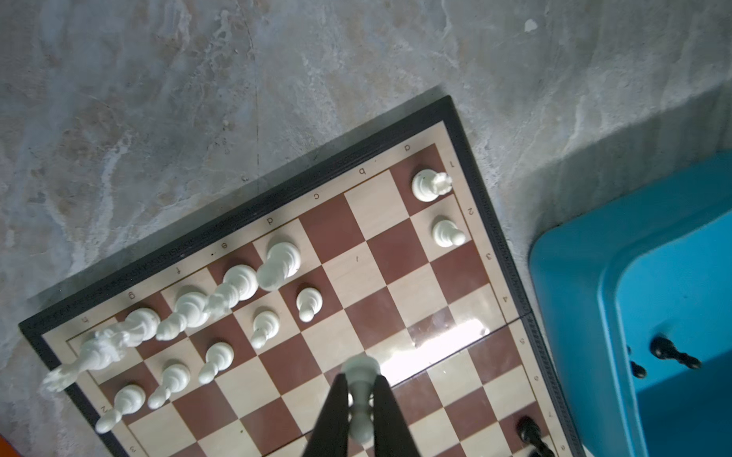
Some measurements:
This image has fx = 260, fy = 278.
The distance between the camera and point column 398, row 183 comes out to 0.166 m.
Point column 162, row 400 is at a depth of 0.144 m.
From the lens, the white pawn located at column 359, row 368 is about 0.094 m away.
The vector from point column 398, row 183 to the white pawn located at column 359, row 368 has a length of 0.104 m.
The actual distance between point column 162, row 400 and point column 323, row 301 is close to 0.101 m.
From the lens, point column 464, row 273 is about 0.177 m away.
